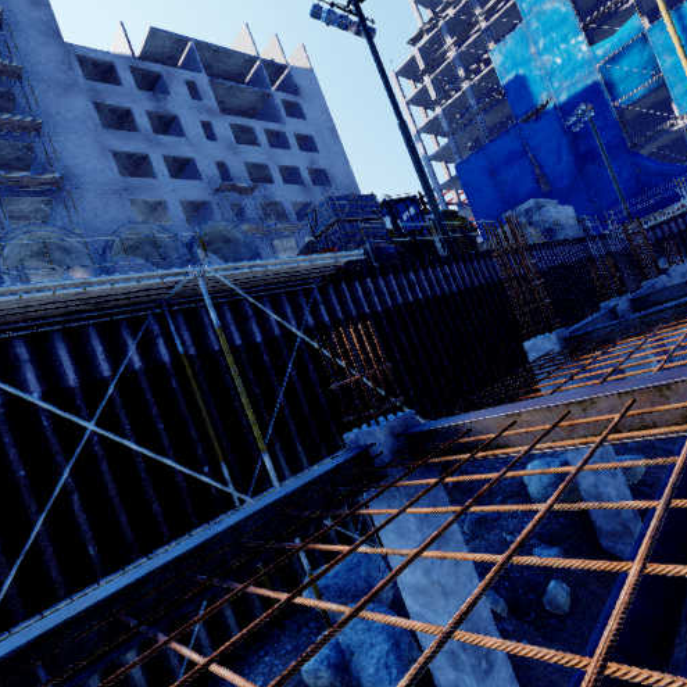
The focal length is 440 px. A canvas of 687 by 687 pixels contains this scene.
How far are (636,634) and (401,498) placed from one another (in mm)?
2712

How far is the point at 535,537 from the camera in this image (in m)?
8.58

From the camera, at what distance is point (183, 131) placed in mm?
39543

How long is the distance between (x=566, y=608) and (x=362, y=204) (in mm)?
11905

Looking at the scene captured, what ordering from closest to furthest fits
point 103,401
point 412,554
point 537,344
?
point 412,554 → point 103,401 → point 537,344

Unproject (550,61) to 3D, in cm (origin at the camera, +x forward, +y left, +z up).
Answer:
(4502, -2024, 2743)

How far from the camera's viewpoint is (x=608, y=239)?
2859 cm

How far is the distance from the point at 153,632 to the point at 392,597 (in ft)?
19.8

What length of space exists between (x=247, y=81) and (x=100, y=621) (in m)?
58.0

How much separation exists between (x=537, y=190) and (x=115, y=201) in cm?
4061

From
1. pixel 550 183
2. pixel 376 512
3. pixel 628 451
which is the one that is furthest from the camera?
pixel 550 183

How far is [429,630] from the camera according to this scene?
4.88 ft

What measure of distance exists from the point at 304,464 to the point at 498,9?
62.4m

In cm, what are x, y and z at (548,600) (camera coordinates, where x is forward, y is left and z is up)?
(715, -339, -425)

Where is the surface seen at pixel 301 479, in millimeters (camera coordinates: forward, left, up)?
(4118, 392, -1289)

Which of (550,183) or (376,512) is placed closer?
(376,512)

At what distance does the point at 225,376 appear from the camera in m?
8.50

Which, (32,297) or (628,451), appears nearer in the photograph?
(32,297)

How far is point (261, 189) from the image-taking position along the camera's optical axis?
135 ft

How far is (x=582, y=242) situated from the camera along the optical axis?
82.1 feet

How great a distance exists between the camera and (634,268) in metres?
30.8

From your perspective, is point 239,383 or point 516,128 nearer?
point 239,383

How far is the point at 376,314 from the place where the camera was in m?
12.0
